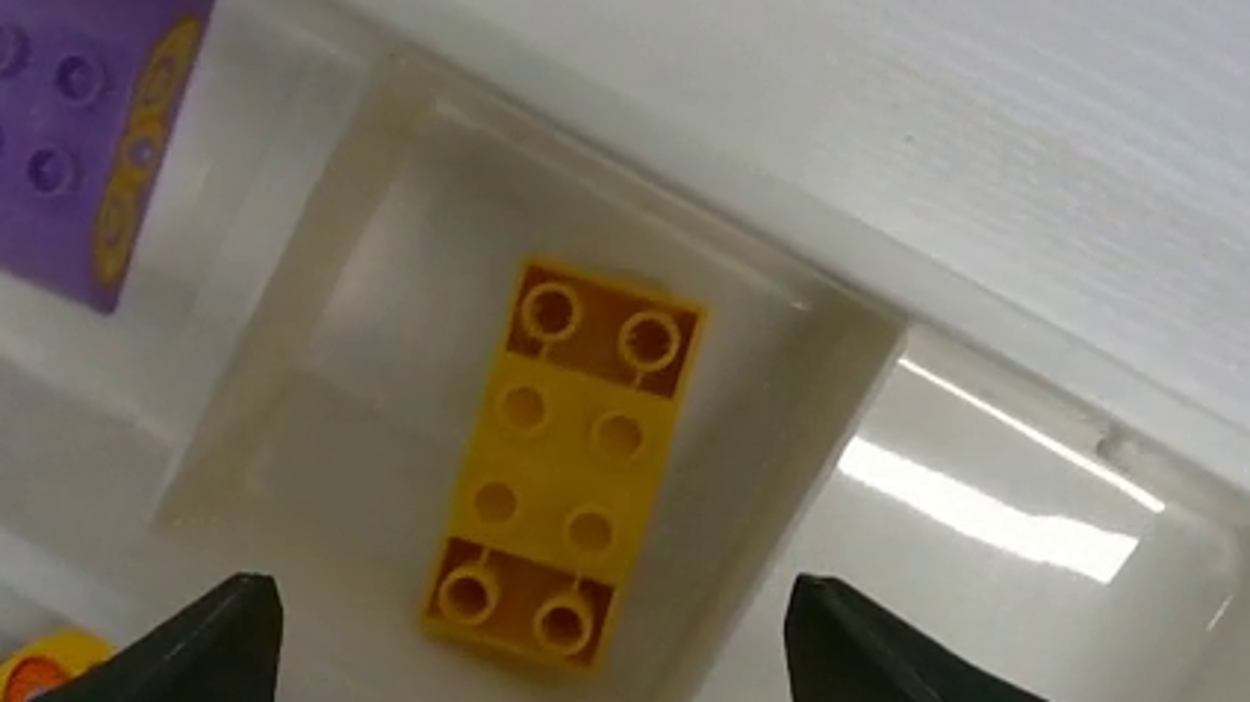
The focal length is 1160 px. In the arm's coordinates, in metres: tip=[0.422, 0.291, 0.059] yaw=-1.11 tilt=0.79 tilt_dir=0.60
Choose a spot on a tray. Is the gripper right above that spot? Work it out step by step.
Tray: at (1003, 626)
Where the gripper would land: (568, 546)
Gap right in the image ≈ 0.076 m
Gap up in the image ≈ -0.018 m
Image right, in the arm's axes = (cos(yaw), sin(yaw)) = (cos(-1.11), sin(-1.11)) = (0.445, -0.896)
Image up, in the arm's axes = (-sin(yaw), cos(yaw)) = (0.896, 0.445)
Move = gap right × image right + gap up × image up = 0.076 × (0.445, -0.896) + (-0.018) × (0.896, 0.445) = (0.018, -0.076) m
New position = tip + move = (0.422, 0.291) + (0.018, -0.076) = (0.440, 0.215) m
Distance to move = √(0.018² + (-0.076)²) = 0.078 m
Lined up (within 0.02 m)? 0.078 ≥ 0.02, so no
